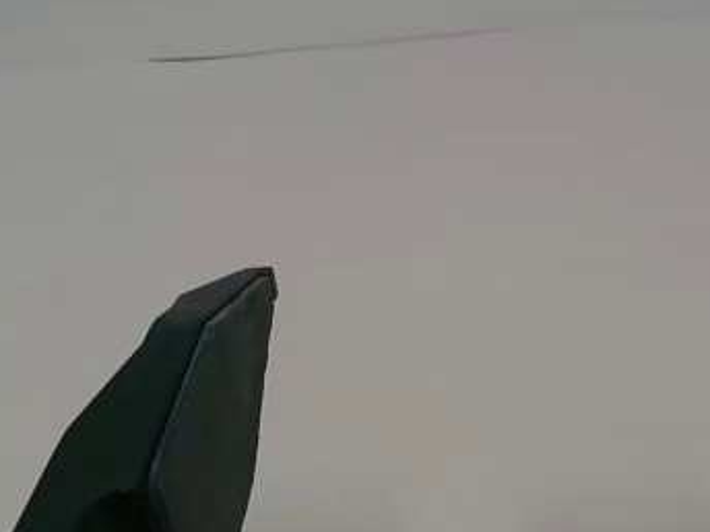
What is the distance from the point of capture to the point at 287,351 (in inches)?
9.82

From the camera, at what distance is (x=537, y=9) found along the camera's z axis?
442mm

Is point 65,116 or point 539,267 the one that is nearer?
point 539,267

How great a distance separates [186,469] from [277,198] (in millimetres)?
231

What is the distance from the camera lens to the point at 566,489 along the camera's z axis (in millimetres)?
204

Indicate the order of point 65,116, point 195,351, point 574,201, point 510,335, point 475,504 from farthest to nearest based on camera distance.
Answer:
point 65,116, point 574,201, point 510,335, point 475,504, point 195,351

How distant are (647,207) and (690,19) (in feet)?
0.604

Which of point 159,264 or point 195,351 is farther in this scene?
point 159,264

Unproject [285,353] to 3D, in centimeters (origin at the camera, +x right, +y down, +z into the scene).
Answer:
(-2.0, 2.6, 24.9)

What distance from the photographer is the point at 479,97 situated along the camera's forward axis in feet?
1.202

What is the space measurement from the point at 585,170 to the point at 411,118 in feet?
0.271

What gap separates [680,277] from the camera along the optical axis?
0.262 meters

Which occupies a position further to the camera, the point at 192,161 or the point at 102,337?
the point at 192,161

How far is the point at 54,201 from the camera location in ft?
1.062

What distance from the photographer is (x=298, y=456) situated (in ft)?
0.716

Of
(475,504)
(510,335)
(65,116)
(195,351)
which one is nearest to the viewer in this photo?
(195,351)

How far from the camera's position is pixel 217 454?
99 mm

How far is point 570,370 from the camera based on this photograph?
0.234 meters

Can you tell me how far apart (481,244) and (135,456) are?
0.214m

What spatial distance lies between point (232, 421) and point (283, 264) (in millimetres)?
179

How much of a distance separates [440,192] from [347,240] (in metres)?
0.044

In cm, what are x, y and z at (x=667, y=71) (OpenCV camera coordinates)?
(15.0, -9.4, 37.6)

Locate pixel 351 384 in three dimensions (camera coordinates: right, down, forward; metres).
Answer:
(0.000, 0.034, 0.237)
